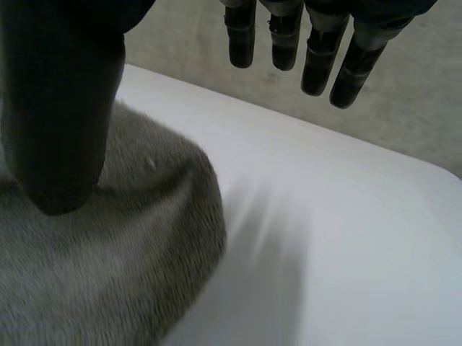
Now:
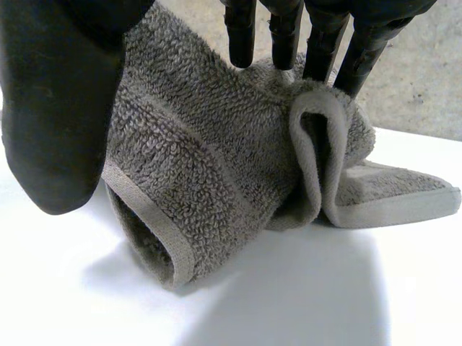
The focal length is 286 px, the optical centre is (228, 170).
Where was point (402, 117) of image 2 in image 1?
[259, 92]
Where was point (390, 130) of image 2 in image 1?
[248, 104]
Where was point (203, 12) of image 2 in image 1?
out of view
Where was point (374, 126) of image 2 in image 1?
[237, 98]
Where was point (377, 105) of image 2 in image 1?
[240, 79]
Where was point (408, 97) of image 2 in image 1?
[265, 75]
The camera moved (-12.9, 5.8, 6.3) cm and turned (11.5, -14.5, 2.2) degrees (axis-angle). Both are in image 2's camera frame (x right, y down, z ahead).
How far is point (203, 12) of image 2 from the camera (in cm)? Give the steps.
Match in image 1: out of view, so can't triangulate
Depth ≈ 77.1 cm
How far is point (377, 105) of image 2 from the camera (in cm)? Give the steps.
Match in image 1: (240, 79)
Lens distortion: small
With the camera's turn undone = (240, 79) rotated by (-11.5, 14.5, -2.2) degrees = (310, 135)
Shift in x = 310 − 377 = -67 px
Pixels from centre = 310 − 228 = 82 px
Depth = (focal length × move right − pixels from centre × move ahead) ÷ shift = (286 × (-12.9) − 82 × 6.3) ÷ (-67) = (-3689.4 − 516.6) ÷ (-67) = -4206 ÷ (-67) = 62.8 cm
